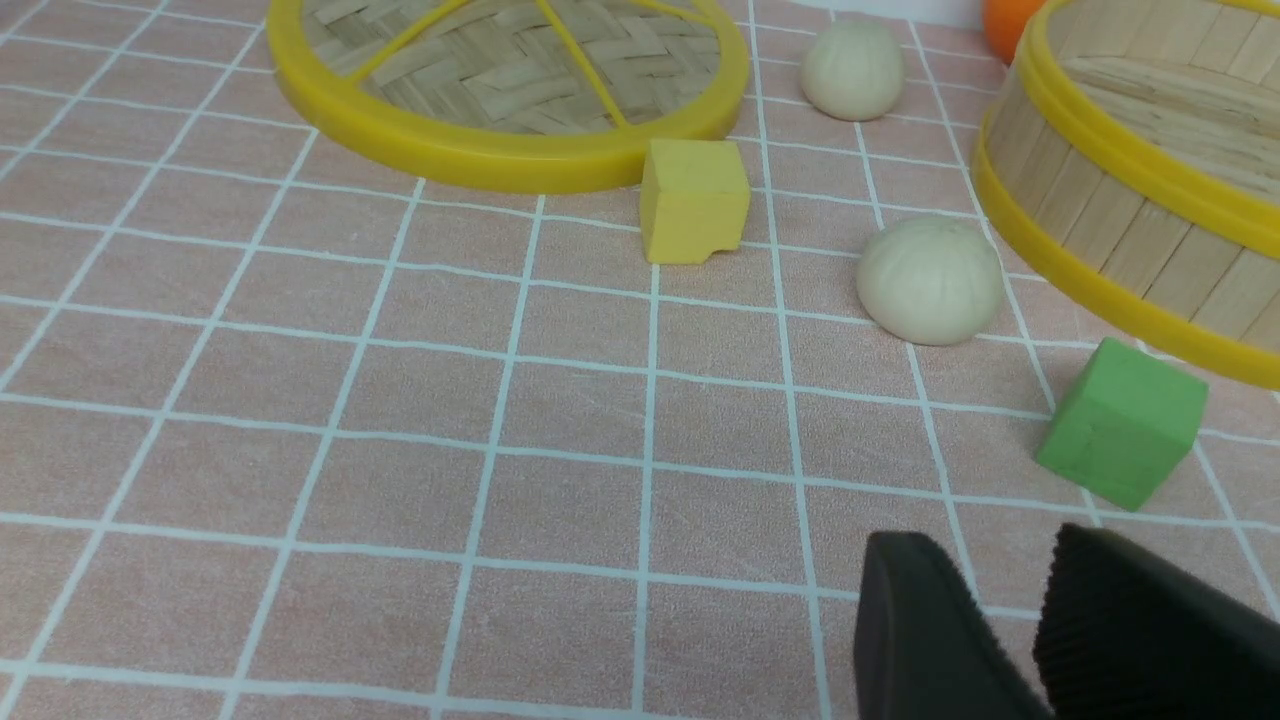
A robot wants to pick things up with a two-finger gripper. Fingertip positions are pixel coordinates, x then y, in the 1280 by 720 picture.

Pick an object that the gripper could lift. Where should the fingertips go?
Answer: [[1017, 405], [1186, 490]]

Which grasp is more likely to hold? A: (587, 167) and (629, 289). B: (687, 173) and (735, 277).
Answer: B

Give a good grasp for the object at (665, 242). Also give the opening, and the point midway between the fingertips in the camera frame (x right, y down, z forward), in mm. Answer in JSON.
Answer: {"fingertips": [[614, 219], [755, 222]], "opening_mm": 58, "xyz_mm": [17, -60, 361]}

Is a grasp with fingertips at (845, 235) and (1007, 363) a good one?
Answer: Yes

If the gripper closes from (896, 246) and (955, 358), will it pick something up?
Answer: Yes

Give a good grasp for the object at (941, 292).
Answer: [[830, 260], [1017, 338]]

